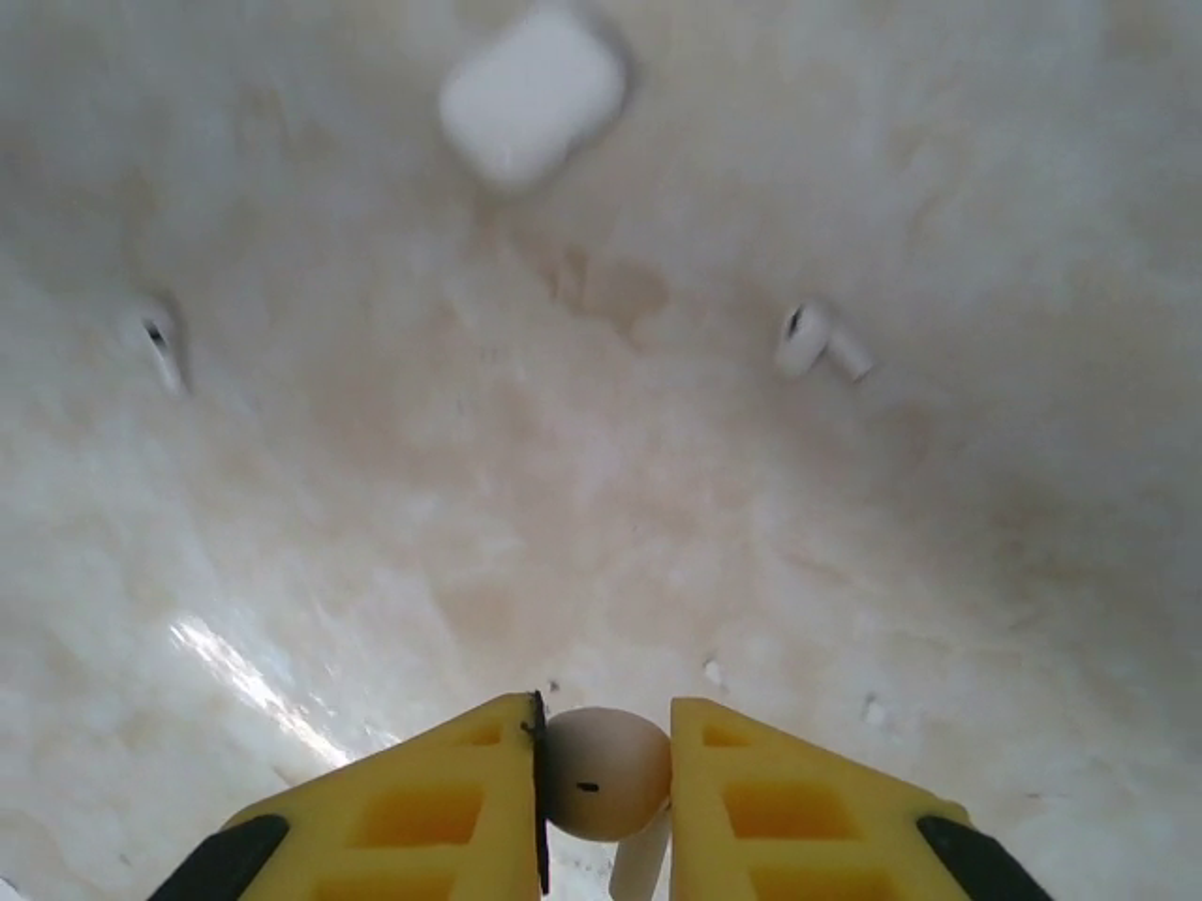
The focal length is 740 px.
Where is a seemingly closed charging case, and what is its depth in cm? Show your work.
Position in the image: (530, 91)
Edge pixels: (494, 38), (582, 146)
Apparent size = sqrt((582 - 494)^2 + (146 - 38)^2) = 139 px
Real size: about 4.5 cm
Depth = focal length * real size / apparent size = 740 * 4.5 / 139 = 24.0 cm
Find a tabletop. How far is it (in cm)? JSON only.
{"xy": [566, 488], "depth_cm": 24.3}
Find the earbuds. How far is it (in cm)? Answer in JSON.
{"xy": [821, 342], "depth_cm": 23.2}
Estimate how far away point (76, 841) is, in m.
0.24
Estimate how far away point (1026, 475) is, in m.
0.23
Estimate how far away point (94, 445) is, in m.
0.26
